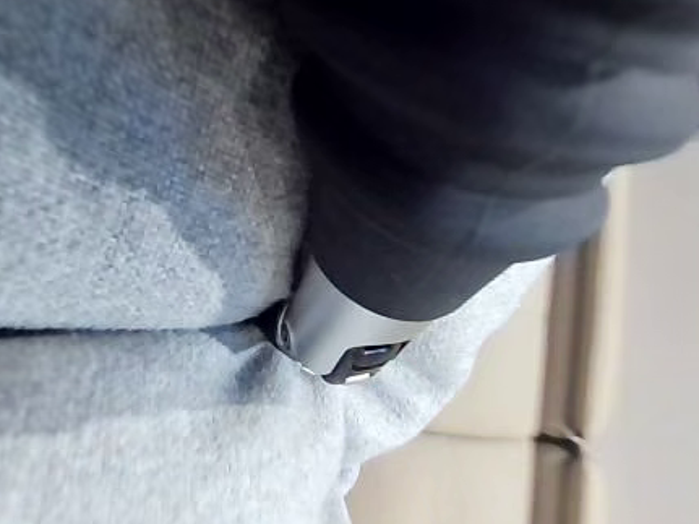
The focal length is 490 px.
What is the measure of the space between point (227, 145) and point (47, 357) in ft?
0.117

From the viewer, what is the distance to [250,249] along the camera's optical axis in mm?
67

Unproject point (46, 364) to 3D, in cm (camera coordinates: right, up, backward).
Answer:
(-3.9, -1.3, -6.1)

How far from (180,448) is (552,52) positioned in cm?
6.7

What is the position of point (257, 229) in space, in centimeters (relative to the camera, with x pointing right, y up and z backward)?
(-1.3, 0.5, -6.7)

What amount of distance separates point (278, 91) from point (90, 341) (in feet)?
0.135

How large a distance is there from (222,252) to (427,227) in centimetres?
2.7

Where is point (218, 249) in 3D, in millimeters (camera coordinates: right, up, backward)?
(-18, 2, -64)

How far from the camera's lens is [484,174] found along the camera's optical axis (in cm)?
5.6

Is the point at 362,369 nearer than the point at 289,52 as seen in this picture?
No

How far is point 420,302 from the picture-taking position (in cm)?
7.1

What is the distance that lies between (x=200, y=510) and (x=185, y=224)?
0.135 ft

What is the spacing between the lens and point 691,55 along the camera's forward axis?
47 millimetres

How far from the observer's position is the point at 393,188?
0.194ft

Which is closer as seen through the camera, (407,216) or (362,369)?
(407,216)

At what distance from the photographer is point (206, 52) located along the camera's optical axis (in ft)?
0.190

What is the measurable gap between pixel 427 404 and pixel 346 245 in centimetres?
9.6

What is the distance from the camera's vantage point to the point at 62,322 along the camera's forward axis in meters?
0.059

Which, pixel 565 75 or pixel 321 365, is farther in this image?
pixel 321 365

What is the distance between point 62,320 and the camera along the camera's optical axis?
0.194 ft

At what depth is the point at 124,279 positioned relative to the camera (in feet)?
0.193
